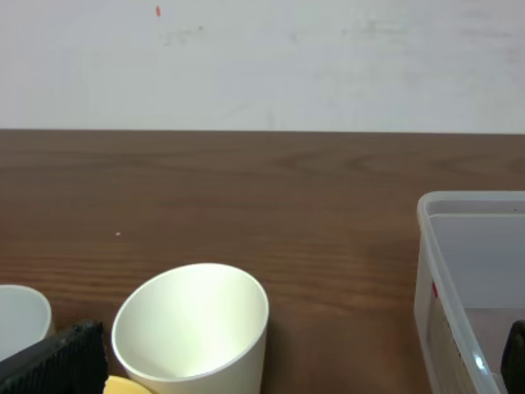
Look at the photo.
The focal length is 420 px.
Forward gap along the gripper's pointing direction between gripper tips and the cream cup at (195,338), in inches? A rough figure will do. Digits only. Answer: 5
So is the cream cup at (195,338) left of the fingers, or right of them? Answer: left
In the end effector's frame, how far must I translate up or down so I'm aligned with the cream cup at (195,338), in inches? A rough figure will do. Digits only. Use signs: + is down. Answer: 5
